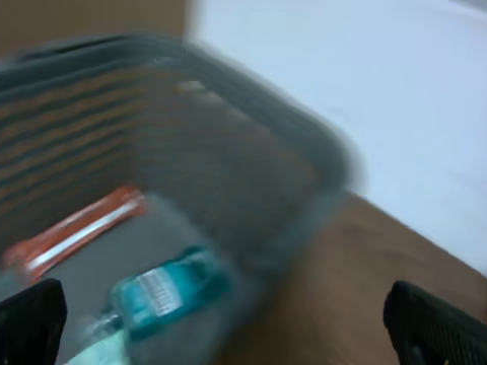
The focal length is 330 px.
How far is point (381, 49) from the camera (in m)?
0.511
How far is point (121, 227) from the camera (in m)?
0.479
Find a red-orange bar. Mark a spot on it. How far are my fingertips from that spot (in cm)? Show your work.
Where the fingertips would meet: pixel (219, 299), depth ~ 9.5 cm
Red-orange bar: pixel (75, 232), depth ~ 44.7 cm
Ahead = object depth - fingertip depth = 44.7 - 9.5 = 35.2 cm
Right of the fingertips ~ -20.0 cm
Down from the fingertips ~ 3.4 cm
Total distance = sqrt(ahead**2 + right**2 + down**2) = sqrt(35.2**2 + (-20.0)**2 + 3.4**2) = 40.6 cm
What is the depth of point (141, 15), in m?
0.613
